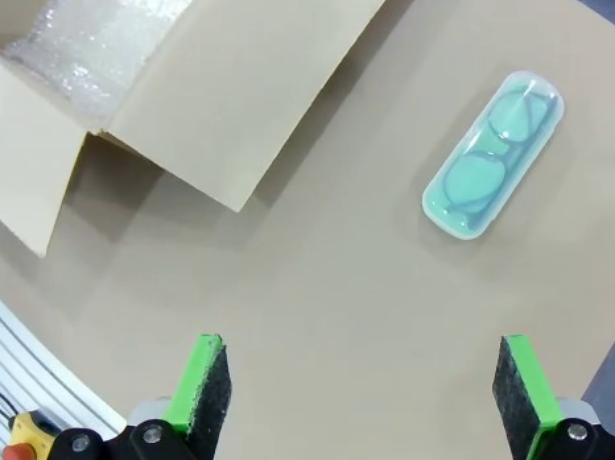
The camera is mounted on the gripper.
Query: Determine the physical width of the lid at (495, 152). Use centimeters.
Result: I'd say 6.2 centimeters.
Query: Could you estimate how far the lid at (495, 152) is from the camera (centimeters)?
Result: 39.7 centimeters or so.
